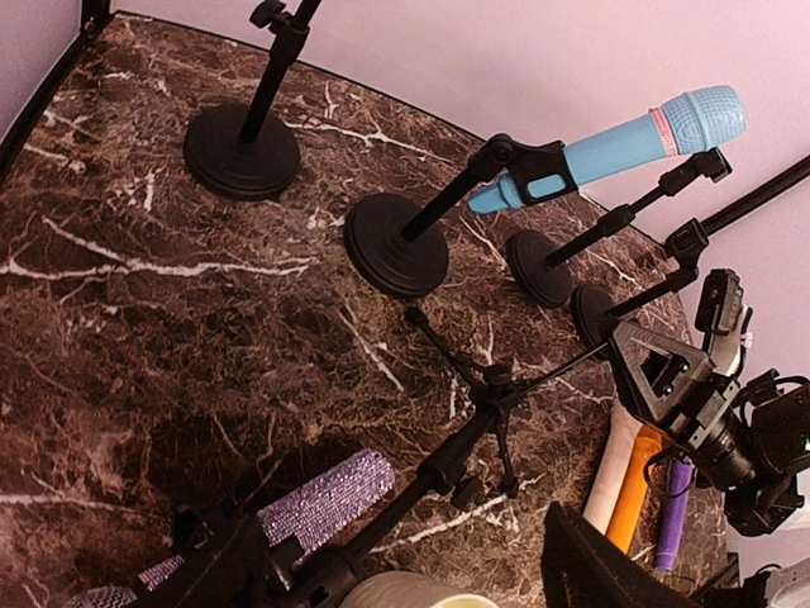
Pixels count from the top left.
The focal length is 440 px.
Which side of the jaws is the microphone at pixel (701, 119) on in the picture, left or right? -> right
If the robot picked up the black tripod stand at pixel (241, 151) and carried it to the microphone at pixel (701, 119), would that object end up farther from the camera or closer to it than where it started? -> closer
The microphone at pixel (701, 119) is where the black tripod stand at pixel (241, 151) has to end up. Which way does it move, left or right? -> right
